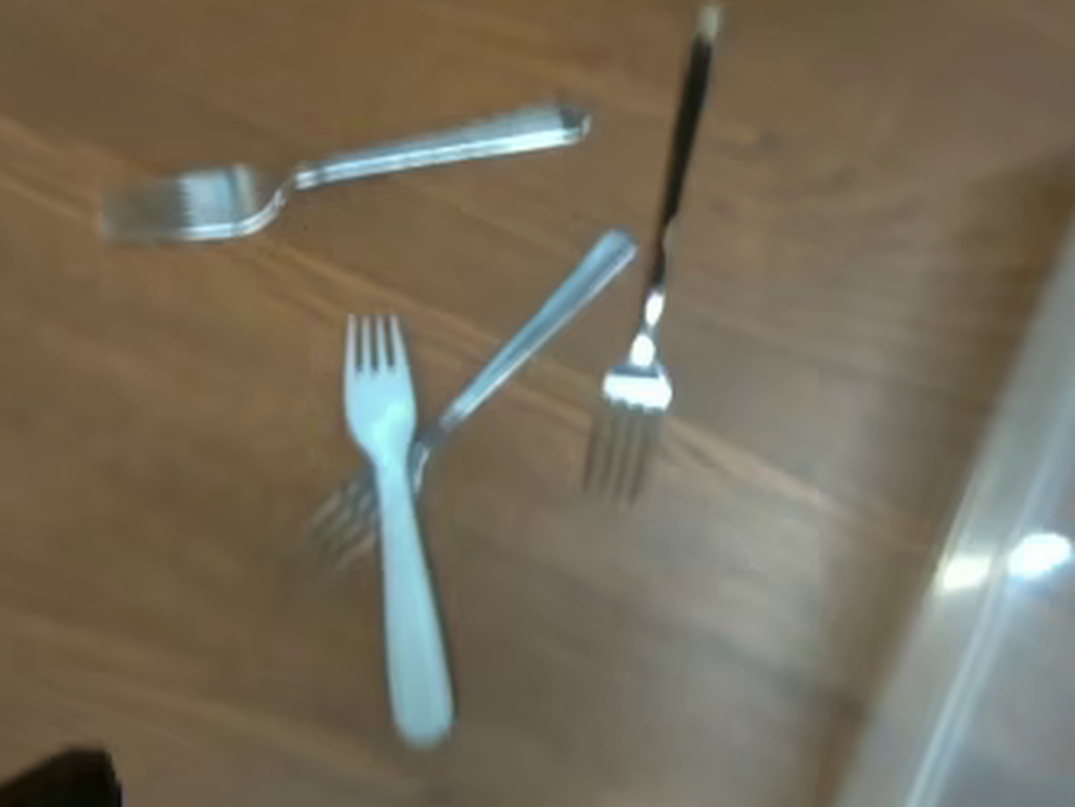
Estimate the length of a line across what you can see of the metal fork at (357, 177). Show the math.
Actual size ≈ 19.4 cm
Edges: (100, 225), (585, 135)
Size in the image = sqrt((585 - 100)^2 + (225 - 135)^2) = 493 px
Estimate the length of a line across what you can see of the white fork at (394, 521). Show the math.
Actual size ≈ 16.2 cm
Edges: (369, 319), (423, 745)
Size in the image = sqrt((423 - 369)^2 + (745 - 319)^2) = 429 px
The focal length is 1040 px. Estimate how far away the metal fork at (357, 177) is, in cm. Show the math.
Distance = focal length * actual size / size in the image = 1040 * 19.4 / 493 = 40.9 cm
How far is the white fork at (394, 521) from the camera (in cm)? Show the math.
Distance = focal length * actual size / size in the image = 1040 * 16.2 / 429 = 39.3 cm
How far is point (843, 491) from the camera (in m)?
0.402
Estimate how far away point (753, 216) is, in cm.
41.6
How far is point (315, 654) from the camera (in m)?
0.388
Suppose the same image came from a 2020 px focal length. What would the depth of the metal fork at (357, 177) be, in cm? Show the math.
Distance = focal length * actual size / size in the image = 2020 * 19.4 / 493 = 79.5 cm
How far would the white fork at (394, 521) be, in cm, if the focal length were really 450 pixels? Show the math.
Distance = focal length * actual size / size in the image = 450 * 16.2 / 429 = 17.0 cm
